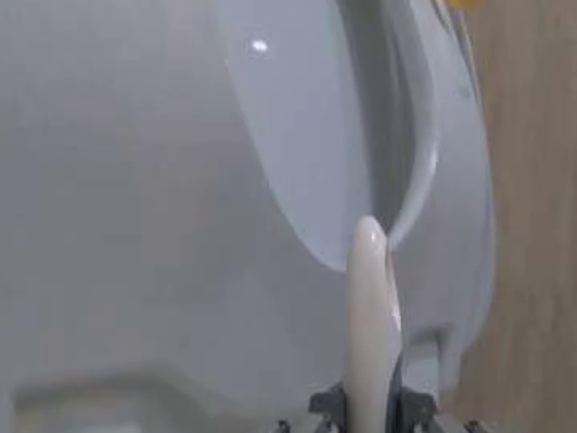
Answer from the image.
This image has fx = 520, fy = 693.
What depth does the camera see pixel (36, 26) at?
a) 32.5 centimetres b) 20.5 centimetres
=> b) 20.5 centimetres
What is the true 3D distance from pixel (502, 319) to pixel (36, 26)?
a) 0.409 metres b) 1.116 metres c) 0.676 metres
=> c) 0.676 metres
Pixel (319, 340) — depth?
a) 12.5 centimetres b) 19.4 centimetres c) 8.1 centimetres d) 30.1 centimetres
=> d) 30.1 centimetres
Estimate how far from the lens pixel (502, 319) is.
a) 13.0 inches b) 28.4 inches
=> b) 28.4 inches
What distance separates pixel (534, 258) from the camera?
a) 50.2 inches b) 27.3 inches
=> b) 27.3 inches
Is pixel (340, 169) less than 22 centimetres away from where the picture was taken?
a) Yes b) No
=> b) No
